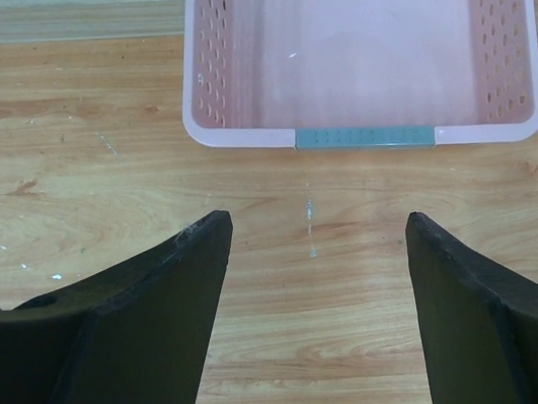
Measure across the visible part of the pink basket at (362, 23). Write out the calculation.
True span ≈ 20.7 cm
Opposite edges: (185, 36), (536, 36)
Span in the image = 536 - 185 = 351 px
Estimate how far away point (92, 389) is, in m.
0.066
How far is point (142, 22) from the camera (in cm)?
32.1
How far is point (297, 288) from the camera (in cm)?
31.7
